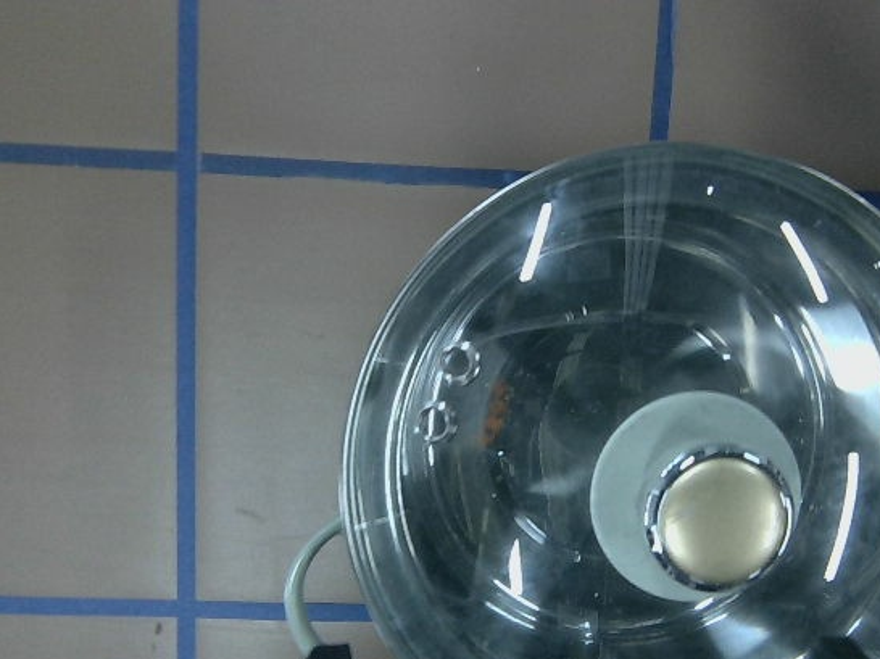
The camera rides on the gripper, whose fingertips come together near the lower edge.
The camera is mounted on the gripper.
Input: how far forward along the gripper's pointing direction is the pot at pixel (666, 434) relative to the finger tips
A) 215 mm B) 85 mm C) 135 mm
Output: B)
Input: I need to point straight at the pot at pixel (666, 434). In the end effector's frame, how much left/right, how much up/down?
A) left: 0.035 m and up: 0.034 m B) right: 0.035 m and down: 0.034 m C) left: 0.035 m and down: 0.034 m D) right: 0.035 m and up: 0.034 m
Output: D)
